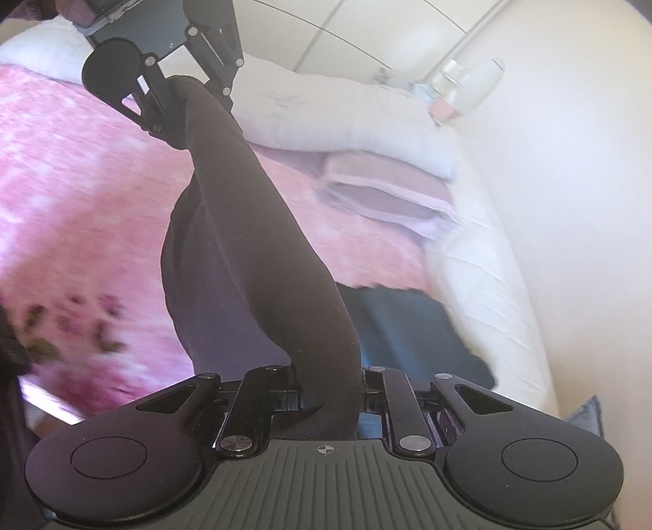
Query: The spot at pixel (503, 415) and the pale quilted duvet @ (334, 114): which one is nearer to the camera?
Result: That would be the spot at pixel (503, 415).
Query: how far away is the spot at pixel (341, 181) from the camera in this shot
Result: I'd say 79.0cm.
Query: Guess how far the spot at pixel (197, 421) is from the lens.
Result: 6.5cm from the camera.
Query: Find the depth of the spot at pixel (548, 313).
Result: It's about 72.0cm away.
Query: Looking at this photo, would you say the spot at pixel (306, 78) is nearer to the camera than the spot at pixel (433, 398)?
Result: Nope
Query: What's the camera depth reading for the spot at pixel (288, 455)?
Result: Approximately 5.4cm.
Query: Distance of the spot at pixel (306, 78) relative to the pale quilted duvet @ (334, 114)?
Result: They're about 33.6cm apart.
